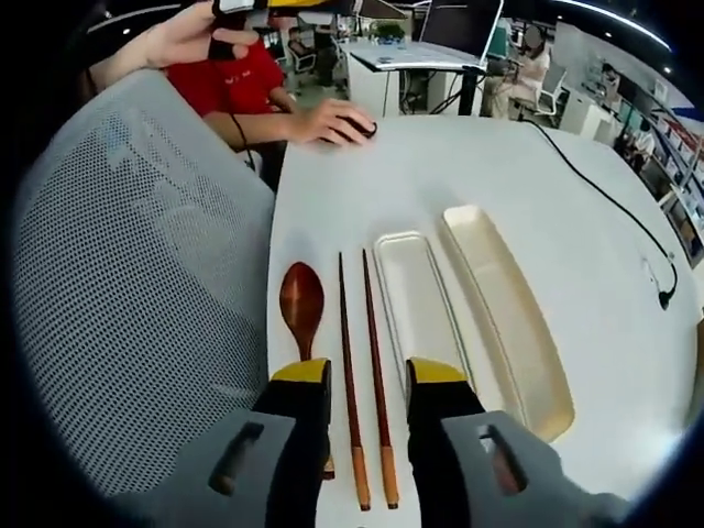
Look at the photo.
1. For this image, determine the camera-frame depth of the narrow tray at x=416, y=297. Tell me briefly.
Approximately 19.6 cm.
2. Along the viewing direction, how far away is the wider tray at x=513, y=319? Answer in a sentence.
I'd say 17.1 cm.
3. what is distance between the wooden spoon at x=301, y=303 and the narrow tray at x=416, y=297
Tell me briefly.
About 9.7 cm.
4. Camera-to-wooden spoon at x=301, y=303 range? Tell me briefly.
18.8 cm.
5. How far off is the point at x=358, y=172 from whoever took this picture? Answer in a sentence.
Its depth is about 30.3 cm.
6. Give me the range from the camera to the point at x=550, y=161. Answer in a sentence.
The point at x=550, y=161 sits about 32.2 cm away.
